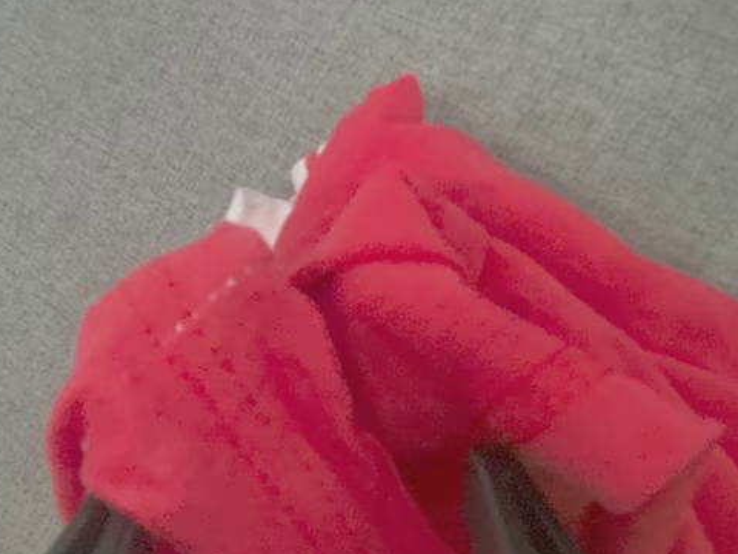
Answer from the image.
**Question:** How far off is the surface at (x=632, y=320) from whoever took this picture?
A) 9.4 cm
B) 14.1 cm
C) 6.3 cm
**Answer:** B) 14.1 cm

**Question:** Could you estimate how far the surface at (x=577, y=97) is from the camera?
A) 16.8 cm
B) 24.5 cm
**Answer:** A) 16.8 cm

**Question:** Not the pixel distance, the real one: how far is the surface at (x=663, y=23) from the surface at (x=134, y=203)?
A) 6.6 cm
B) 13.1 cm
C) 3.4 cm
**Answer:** B) 13.1 cm

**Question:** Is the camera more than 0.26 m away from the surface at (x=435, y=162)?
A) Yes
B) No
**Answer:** B) No

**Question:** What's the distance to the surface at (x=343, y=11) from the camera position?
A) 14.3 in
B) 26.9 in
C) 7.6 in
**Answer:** C) 7.6 in

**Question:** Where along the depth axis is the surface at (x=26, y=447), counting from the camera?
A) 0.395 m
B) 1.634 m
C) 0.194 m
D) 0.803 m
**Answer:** C) 0.194 m

